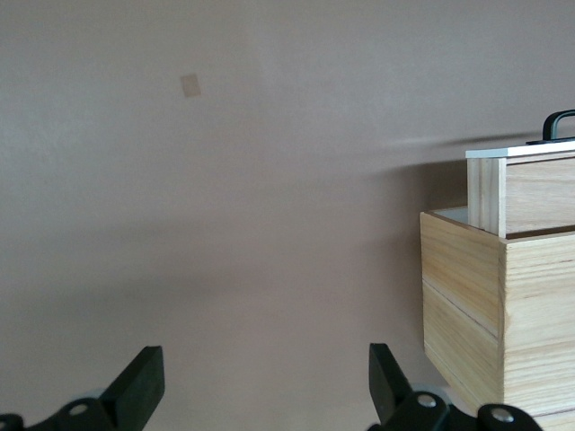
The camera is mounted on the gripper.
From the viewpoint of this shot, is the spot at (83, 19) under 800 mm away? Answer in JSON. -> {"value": true}
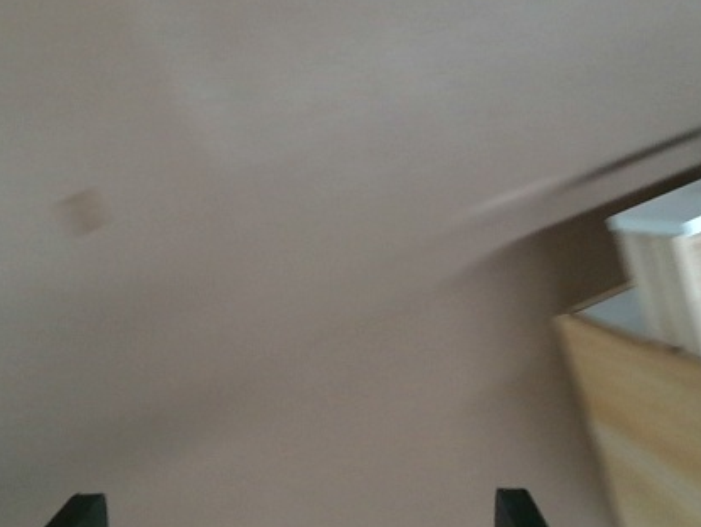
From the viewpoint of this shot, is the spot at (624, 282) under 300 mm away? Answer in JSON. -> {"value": false}
